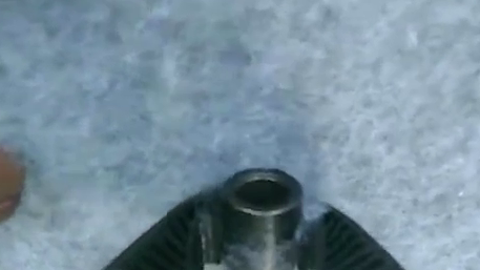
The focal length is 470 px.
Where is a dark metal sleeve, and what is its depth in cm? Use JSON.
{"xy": [261, 257], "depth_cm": 10.9}
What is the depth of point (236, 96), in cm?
11.0
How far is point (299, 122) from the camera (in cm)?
11.3
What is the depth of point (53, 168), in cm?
11.8
